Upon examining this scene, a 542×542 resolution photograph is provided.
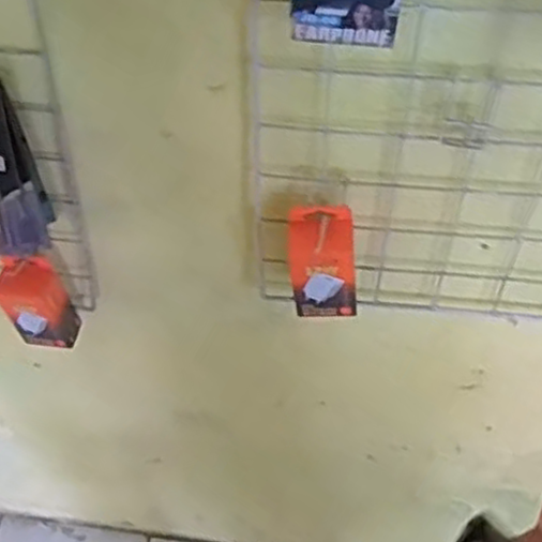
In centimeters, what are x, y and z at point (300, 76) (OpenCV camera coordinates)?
(2.1, -14.2, 56.6)

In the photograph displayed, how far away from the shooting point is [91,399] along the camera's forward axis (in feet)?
3.575

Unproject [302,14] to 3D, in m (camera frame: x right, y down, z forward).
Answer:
(0.019, -0.156, 0.469)

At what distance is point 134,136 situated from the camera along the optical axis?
658 mm

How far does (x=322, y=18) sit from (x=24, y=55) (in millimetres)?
252

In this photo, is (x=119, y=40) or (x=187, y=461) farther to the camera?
(x=187, y=461)

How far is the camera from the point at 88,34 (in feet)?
1.889

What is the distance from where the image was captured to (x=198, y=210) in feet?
2.381

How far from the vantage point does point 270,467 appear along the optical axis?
1142 millimetres

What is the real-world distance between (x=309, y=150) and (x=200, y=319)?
0.310 metres

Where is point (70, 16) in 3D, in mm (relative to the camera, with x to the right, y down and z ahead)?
(-150, -190, 564)

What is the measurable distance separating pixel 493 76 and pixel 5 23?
0.358 metres

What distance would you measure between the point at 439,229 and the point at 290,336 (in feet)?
0.826

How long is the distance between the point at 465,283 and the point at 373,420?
0.982 feet

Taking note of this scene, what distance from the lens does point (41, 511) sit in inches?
57.46

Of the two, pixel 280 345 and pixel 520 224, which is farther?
pixel 280 345

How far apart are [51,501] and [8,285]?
2.622ft

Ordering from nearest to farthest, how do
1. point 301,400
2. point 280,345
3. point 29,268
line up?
point 29,268 → point 280,345 → point 301,400

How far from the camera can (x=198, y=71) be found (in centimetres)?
59.0

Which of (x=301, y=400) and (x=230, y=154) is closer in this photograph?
(x=230, y=154)

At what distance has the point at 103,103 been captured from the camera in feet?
2.057

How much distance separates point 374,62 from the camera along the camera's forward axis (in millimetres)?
550

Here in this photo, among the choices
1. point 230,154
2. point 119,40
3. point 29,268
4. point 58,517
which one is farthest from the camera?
point 58,517
